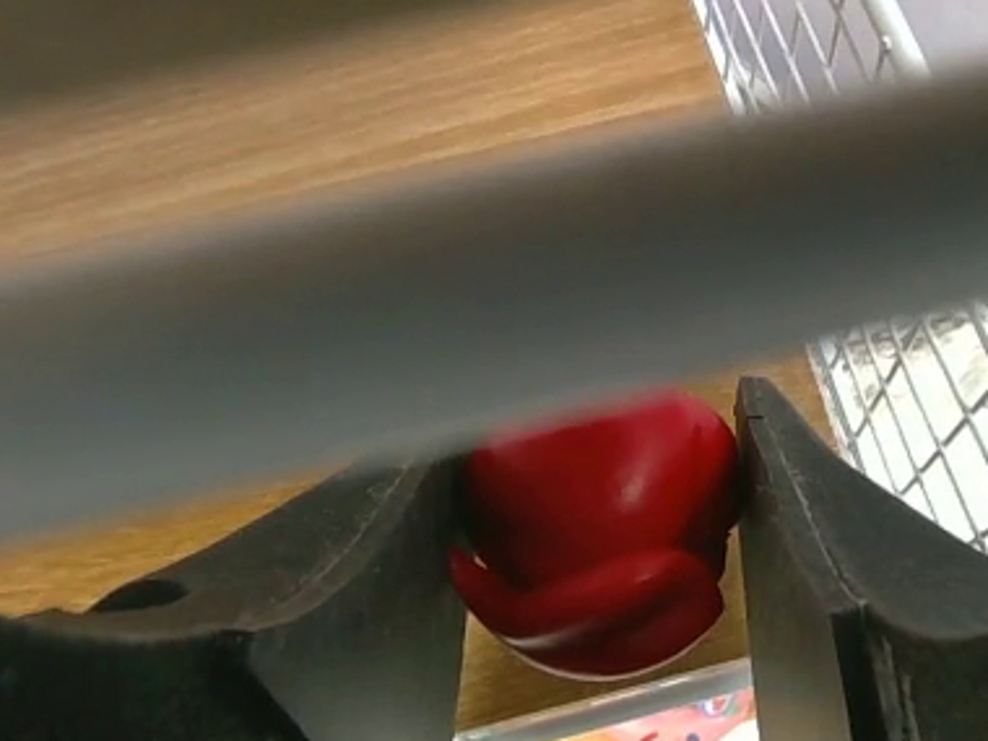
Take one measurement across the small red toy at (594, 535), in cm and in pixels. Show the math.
Real size ≈ 3.1 cm
Edge pixels: (466, 535), (726, 535)
Size in the image = 726 − 466 = 260 px
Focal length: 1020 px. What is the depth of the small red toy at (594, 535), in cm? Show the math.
Depth = focal length × real size / size in the image = 1020 × 3.1 / 260 = 12.2 cm
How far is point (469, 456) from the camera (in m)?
0.118
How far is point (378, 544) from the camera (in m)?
0.086
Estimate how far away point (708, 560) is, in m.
0.120
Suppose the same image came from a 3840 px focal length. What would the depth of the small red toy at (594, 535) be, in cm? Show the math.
Depth = focal length × real size / size in the image = 3840 × 3.1 / 260 = 45.8 cm
